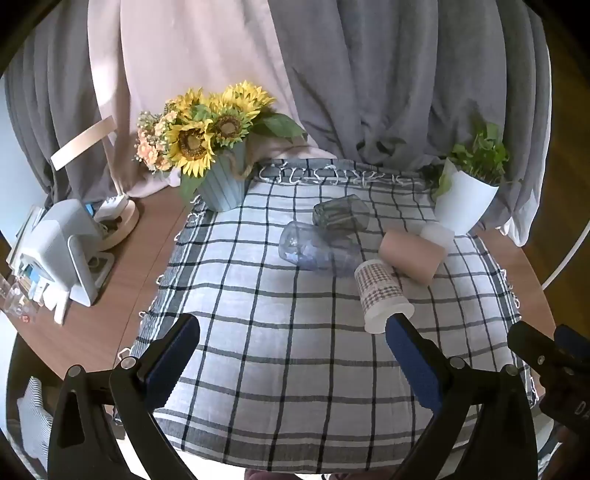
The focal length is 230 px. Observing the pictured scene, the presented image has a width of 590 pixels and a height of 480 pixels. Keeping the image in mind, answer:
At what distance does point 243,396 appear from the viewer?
0.248m

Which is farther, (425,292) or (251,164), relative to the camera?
(251,164)

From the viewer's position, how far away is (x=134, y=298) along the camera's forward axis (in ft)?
1.147

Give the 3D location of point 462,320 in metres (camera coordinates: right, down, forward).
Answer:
(0.294, 0.120, 0.297)

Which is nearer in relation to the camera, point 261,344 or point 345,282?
point 261,344

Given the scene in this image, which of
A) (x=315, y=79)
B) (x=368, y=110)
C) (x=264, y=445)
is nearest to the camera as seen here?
(x=264, y=445)

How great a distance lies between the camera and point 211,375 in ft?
0.868

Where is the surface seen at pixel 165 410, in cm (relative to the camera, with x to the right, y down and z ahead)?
(-17.7, 22.2, 22.2)

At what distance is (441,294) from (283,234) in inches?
11.74

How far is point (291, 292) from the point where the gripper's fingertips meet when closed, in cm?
22.7

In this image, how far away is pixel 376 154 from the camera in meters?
0.525

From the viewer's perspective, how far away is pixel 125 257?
1.376 ft

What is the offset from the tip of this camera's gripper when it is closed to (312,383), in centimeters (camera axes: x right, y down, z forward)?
(2.7, 13.8, 12.9)

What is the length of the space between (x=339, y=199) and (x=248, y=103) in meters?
0.255

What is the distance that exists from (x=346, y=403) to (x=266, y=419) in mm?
103

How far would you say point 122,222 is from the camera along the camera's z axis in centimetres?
45.5

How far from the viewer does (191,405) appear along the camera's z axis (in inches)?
9.12

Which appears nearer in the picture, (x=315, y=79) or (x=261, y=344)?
(x=261, y=344)

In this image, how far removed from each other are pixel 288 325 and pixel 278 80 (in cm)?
51.0

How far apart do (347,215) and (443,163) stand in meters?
0.395

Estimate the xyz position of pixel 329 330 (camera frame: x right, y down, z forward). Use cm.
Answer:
(5.4, 11.5, 31.1)

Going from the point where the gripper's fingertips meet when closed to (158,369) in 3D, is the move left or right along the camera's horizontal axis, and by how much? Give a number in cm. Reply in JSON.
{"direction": "left", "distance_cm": 4.8}

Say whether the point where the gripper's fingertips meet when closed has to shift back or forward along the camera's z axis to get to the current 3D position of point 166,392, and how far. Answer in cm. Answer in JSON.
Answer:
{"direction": "back", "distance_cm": 6.5}

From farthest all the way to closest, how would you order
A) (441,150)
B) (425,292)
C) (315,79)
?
1. (441,150)
2. (315,79)
3. (425,292)

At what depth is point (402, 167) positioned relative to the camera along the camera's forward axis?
52.1cm

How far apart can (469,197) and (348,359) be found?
0.396m

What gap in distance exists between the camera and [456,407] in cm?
4.2
